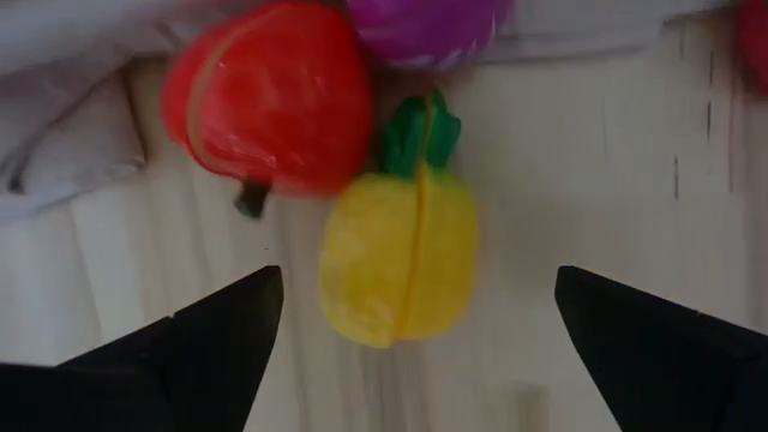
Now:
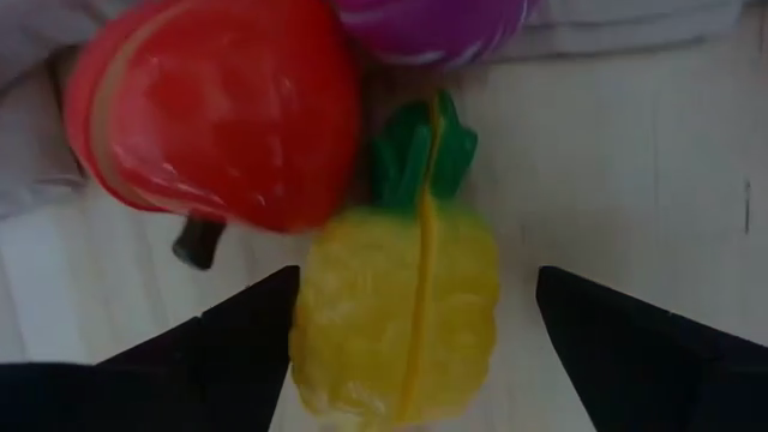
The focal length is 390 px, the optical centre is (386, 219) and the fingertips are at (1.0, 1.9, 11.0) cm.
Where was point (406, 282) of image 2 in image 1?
[405, 228]
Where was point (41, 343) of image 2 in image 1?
[106, 295]
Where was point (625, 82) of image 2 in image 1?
[578, 81]
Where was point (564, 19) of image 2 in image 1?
[529, 32]
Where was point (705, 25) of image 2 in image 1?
[635, 38]
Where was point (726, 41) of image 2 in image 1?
[653, 50]
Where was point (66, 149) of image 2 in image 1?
[137, 137]
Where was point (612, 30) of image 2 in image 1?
[566, 41]
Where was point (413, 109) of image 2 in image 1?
[412, 101]
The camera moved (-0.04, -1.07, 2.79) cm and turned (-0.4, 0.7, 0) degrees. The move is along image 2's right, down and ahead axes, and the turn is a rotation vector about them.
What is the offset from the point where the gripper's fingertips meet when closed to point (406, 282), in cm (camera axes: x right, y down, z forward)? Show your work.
In image 1: (405, 228)
Lens distortion: small
With the camera's turn undone = (405, 228) rotated by (0.4, -0.7, 0) degrees = (400, 225)
Shift in y = 225 - 282 = -57 px
Pixels from centre = 225 - 219 = 6 px
Depth = (focal length * move down - pixels from centre * move ahead) / shift = (390 * (-1.07) - 6 * 2.79) / (-57) = (-417.3 - 16.74) / (-57) = -434.04 / (-57) = 7.6 cm
Right of the camera = (x - centre x) * depth / focal length = (406 - 386) * 7.6 / 390 = 0.4 cm
Down from the camera = (y - centre y) * depth / focal length = (282 - 219) * 7.6 / 390 = 1.2 cm
From the fingertips = (right, down, depth) - fingertips = (0.4, 1.2, 7.6) - (1.0, 1.9, 11.0) = (-0.6, -0.7, -3.4) cm
Between the fingers? maybe
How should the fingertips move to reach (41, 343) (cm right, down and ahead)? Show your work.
In image 1: (106, 295)
Lens distortion: small
With the camera's turn undone = (106, 295) rotated by (0.4, -0.7, 0) degrees = (99, 293)
Shift in x = 99 - 41 = 58 px
Pixels from centre = 99 - 386 = -287 px
Depth = (focal length * move right - pixels from centre * move ahead) / shift = (390 * (-0.04) - (-287) * 2.79) / 58 = (-15.6 - (-800.73)) / 58 = 785.13 / 58 = 13.5 cm
Right of the camera ~ -12.1 cm
Down from the camera ~ 4.4 cm
From the fingertips = (right, down, depth) - fingertips = (-12.1, 4.4, 13.5) - (1.0, 1.9, 11.0) = (-13.1, 2.5, 2.5) cm
Between the fingers? no
